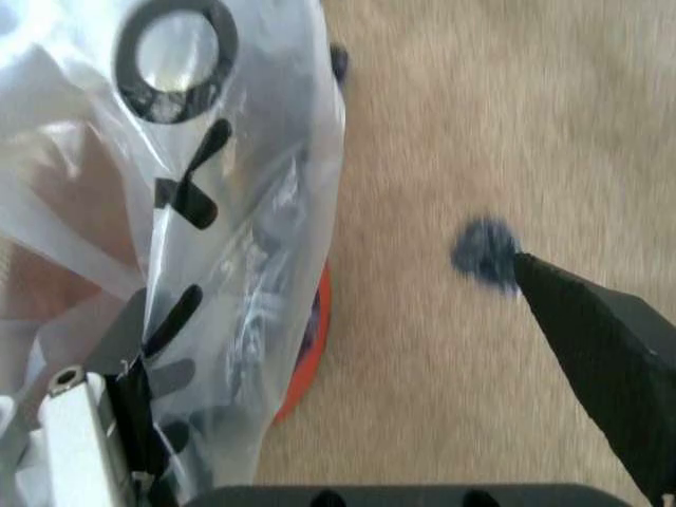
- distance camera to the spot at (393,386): 33.5 cm
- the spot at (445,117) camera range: 38.7 cm
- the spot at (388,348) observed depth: 34.4 cm
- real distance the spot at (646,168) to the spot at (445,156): 20.0 cm
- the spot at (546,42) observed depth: 39.0 cm
